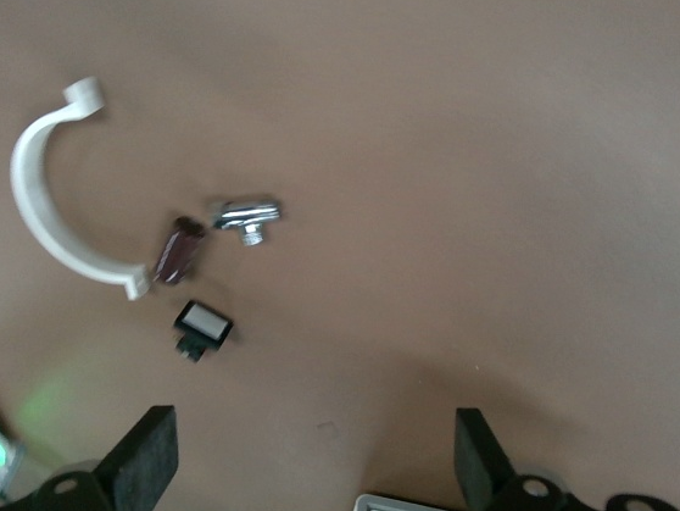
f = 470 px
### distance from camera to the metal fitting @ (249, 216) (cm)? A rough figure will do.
Measured from the camera, the metal fitting @ (249, 216) is 41 cm away.

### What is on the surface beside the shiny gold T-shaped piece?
The T-shaped piece is silver, not gold.

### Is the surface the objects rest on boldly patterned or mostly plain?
It is mostly plain, with a smooth brownish look.

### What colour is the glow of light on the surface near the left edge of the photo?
The glow there is green.

